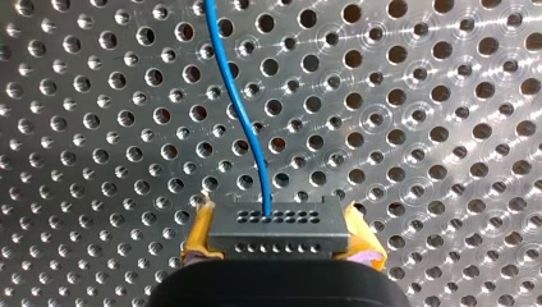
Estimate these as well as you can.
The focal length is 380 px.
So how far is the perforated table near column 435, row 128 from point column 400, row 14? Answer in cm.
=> around 5.8 cm
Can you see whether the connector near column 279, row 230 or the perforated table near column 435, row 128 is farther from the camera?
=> the perforated table
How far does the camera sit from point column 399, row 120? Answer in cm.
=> around 19.1 cm
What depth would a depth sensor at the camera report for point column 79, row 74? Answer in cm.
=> around 20.2 cm
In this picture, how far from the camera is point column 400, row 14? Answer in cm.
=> around 17.6 cm
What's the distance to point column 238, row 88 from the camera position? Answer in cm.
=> around 19.5 cm
